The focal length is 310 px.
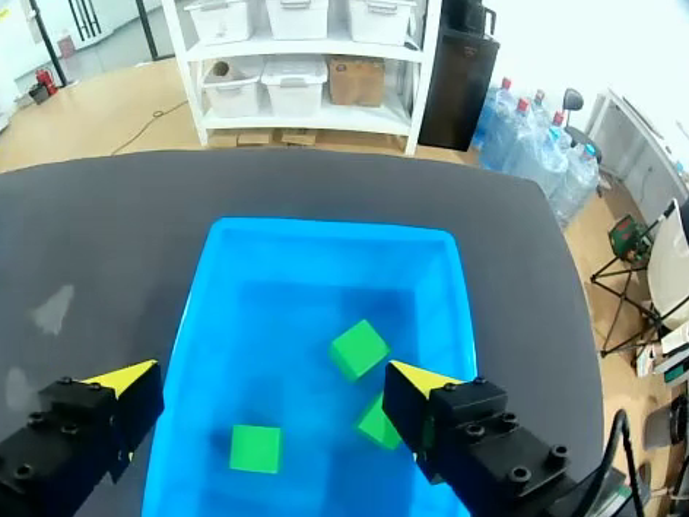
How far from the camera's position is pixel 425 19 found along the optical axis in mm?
1018

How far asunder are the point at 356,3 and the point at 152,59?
2711 millimetres

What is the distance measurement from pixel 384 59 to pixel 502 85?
0.682 m

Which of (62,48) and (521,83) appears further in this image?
(62,48)

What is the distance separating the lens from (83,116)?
171.0cm

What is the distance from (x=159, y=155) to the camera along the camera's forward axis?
1.135 feet

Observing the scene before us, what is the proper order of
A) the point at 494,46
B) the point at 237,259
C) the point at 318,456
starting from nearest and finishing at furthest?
the point at 318,456
the point at 237,259
the point at 494,46

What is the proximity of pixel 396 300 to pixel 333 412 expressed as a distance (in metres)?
0.104

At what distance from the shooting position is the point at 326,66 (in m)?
1.301

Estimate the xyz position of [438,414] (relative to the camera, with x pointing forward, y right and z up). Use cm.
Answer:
(7.8, 2.9, -4.4)

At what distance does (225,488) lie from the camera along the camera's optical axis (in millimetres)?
159

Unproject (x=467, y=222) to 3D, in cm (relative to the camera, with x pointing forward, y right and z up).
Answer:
(32.1, 13.7, 3.8)

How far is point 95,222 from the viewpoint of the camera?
0.277 metres

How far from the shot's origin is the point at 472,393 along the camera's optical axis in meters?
0.080

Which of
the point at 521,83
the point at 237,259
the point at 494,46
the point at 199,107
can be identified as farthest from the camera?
the point at 521,83

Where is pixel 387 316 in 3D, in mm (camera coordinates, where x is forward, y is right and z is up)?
(246, 36, -46)

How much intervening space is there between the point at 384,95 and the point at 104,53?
3179 mm

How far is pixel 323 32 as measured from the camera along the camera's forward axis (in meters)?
1.052

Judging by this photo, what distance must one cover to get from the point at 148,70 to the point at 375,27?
246.1cm

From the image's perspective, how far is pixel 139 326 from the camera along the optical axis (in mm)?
221

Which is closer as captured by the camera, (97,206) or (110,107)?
(97,206)

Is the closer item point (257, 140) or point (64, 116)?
point (257, 140)

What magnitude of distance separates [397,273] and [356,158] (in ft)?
0.589
